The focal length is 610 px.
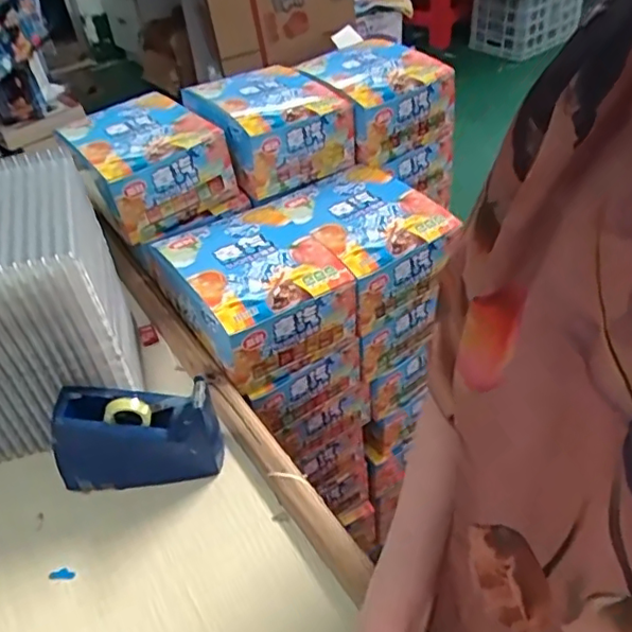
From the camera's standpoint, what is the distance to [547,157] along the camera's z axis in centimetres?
22.1

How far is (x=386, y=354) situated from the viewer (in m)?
0.750

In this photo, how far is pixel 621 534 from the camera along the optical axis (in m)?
0.215

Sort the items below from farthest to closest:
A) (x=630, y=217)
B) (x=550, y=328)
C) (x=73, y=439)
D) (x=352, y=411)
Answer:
(x=352, y=411) > (x=73, y=439) > (x=550, y=328) > (x=630, y=217)

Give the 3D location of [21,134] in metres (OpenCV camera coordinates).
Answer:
(-0.878, -0.543, 1.822)

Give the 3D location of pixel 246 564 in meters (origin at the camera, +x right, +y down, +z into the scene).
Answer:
(-0.056, 0.199, 0.488)

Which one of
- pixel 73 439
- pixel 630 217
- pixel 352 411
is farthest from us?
pixel 352 411

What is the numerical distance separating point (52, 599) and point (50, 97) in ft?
5.725

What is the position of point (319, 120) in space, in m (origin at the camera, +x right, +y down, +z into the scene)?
(0.005, -0.240, 0.748)

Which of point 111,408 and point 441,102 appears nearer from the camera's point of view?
point 111,408

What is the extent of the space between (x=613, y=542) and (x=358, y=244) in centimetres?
48.4

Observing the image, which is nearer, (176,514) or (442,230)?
(176,514)

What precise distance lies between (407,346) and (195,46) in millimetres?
1889

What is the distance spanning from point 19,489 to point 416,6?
264.8cm

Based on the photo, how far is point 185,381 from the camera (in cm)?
63.8

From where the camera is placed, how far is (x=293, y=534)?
0.499m

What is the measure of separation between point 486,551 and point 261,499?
26.7 centimetres

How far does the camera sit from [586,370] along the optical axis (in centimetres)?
22.5

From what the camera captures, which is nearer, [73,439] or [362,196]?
[73,439]

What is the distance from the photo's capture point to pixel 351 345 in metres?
0.695

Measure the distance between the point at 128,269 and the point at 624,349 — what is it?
0.630 metres

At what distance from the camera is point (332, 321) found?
0.653m

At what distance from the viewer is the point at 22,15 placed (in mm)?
1684
